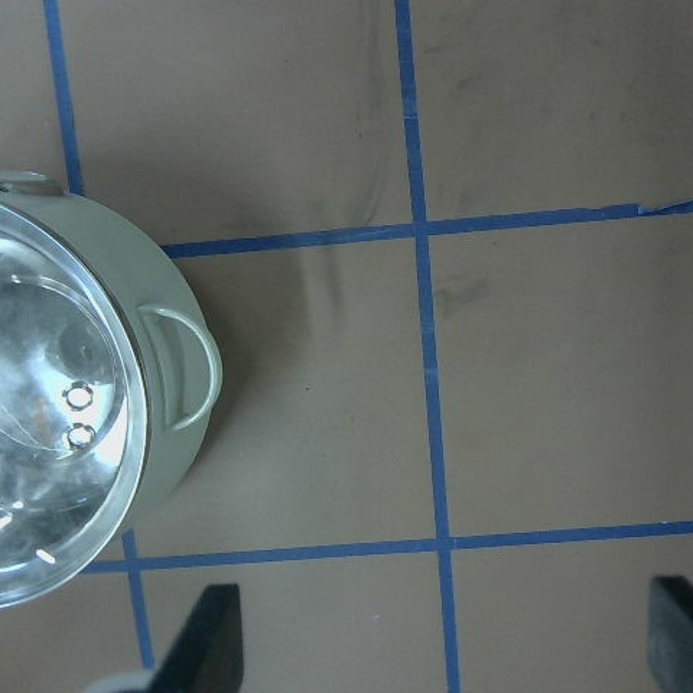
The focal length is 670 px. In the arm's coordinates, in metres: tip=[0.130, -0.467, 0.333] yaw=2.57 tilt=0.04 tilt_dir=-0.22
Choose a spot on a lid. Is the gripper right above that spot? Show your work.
Lid: pixel (35, 397)
Where the gripper would land: (426, 376)
Gap right in the picture ≈ -0.259 m
Gap up in the picture ≈ -0.002 m
Picture right, in the arm's axes = (cos(yaw), sin(yaw)) = (cos(2.57), sin(2.57)) = (-0.841, 0.541)
Picture up, in the arm's axes = (-sin(yaw), cos(yaw)) = (-0.541, -0.841)
Move = gap right × picture right + gap up × picture up = -0.259 × (-0.841, 0.541) + (-0.002) × (-0.541, -0.841) = (0.219, -0.138) m
Target = tip + move = (0.130, -0.467) + (0.219, -0.138) = (0.349, -0.605) m
Distance to move = √(0.219² + (-0.138)²) = 0.259 m
Lined up (within 0.02 m)? 0.259 ≥ 0.02, so no
